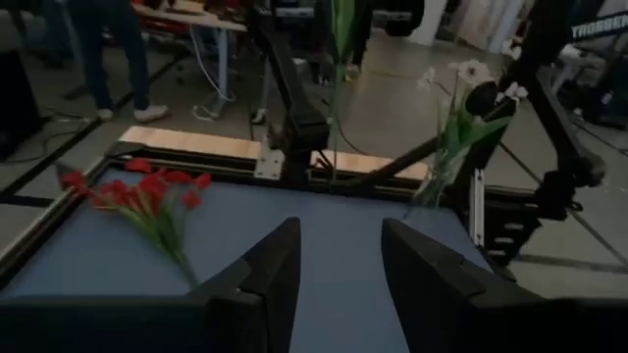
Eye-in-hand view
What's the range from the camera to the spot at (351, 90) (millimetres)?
around 3781 mm
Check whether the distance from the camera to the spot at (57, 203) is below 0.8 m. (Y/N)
Y
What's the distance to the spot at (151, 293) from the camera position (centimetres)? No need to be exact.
around 43 cm
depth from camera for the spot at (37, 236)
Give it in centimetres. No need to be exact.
around 46 cm
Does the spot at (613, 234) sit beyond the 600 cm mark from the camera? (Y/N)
N
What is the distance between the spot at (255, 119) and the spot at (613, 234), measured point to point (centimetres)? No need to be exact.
around 296 cm
